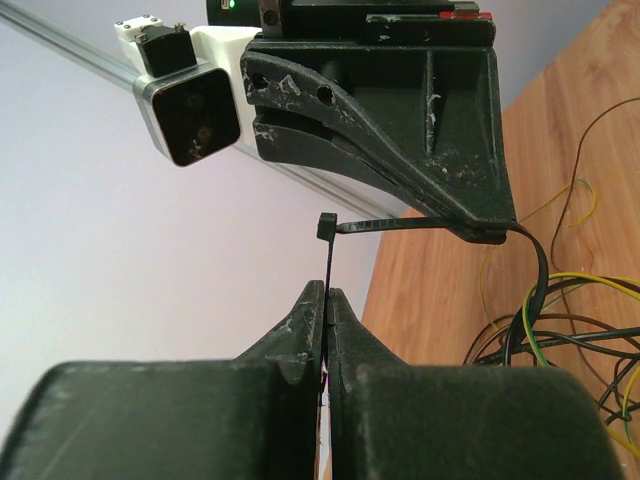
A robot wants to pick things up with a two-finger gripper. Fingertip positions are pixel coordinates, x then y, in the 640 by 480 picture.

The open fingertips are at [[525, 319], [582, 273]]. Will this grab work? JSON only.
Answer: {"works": true}

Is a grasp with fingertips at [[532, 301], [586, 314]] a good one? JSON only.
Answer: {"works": true}

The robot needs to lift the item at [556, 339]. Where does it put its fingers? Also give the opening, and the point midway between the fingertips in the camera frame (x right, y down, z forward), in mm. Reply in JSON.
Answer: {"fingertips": [[519, 337], [591, 291]], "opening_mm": 71, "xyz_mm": [183, 58, 312]}

